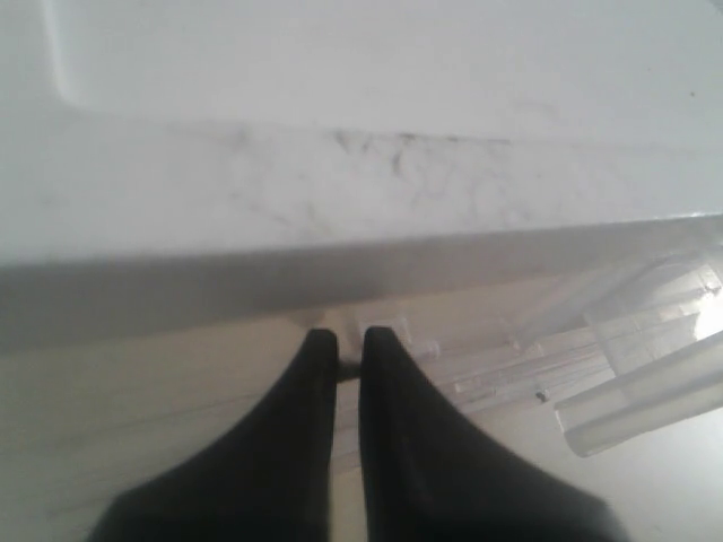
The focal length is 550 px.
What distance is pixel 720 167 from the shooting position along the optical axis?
0.448 ft

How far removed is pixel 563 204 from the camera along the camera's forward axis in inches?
3.69

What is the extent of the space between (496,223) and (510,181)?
0.011 m

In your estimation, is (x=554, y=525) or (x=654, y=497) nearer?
(x=554, y=525)

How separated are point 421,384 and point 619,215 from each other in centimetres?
4.7

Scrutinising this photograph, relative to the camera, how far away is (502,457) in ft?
0.223

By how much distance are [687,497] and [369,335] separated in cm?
40.4

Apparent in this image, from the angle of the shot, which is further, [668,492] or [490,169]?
[668,492]

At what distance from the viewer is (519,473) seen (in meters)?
0.064

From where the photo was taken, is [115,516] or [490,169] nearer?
[115,516]

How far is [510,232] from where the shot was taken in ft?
0.277

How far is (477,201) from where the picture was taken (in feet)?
0.273

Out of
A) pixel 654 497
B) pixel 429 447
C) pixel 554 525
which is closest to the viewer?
pixel 554 525

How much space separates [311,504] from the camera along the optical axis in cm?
5.4

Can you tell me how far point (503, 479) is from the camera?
6.2cm

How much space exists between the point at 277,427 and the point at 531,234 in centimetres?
4.8

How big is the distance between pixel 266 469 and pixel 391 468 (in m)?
0.014

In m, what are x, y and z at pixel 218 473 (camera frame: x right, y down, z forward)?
(-0.015, 0.025, 0.062)

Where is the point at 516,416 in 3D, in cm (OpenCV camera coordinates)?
(10.4, 11.3, 37.1)

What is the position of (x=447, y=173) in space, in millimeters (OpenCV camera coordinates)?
(13, -11, 83)

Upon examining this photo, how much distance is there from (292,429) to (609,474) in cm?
37.5

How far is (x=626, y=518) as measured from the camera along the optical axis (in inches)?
14.33

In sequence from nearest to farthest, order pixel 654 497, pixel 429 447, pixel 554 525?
pixel 554 525 → pixel 429 447 → pixel 654 497
